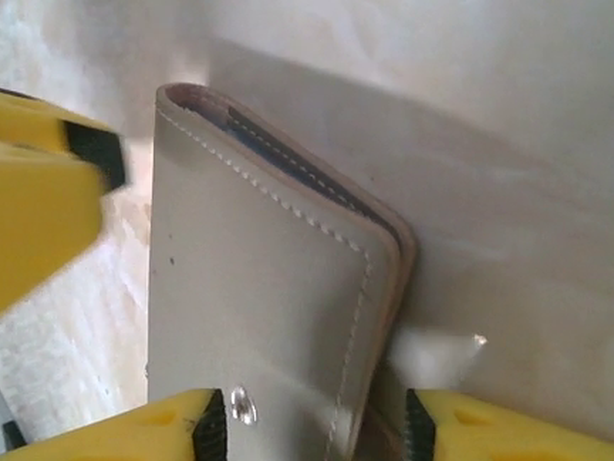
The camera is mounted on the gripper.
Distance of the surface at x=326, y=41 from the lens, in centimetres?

about 10.3 centimetres

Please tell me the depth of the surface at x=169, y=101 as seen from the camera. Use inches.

about 4.7 inches

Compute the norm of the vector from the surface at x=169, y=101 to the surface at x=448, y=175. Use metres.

about 0.064 metres

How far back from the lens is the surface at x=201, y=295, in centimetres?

about 12.2 centimetres

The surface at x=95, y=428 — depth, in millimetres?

about 76 millimetres

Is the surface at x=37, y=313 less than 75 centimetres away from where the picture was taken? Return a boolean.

true

